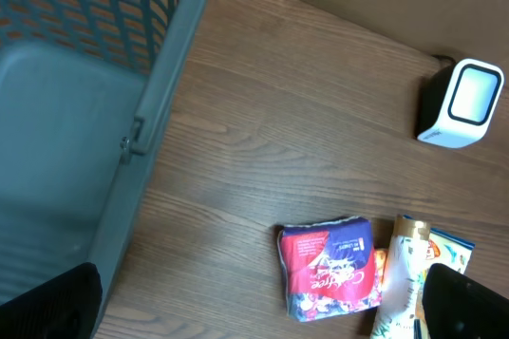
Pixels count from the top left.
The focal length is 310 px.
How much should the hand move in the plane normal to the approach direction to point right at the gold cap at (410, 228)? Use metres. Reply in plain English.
To center the gold cap at (410, 228) on the tool axis, the gripper moves 0.216 m right and 0.190 m down.

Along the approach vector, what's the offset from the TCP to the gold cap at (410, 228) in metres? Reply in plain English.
For the fingertips to be even with the gold cap at (410, 228), the arm must advance 0.283 m.

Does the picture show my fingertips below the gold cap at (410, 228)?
Yes.

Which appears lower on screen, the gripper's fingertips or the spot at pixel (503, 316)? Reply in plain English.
In the picture, the spot at pixel (503, 316) appears lower than the gripper's fingertips.

